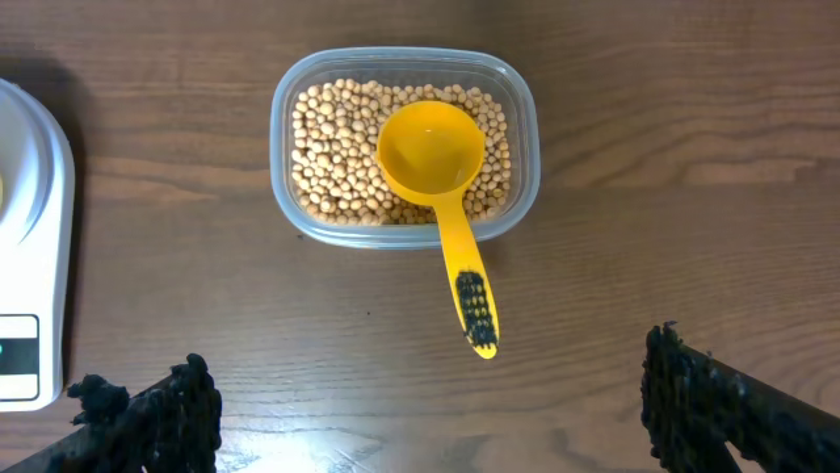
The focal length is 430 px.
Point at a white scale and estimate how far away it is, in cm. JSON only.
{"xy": [36, 158], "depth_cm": 26.6}
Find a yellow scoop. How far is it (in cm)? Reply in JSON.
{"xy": [429, 155], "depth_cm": 27.1}
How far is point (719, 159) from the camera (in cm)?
35.6
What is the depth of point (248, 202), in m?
0.311
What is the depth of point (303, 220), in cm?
24.3
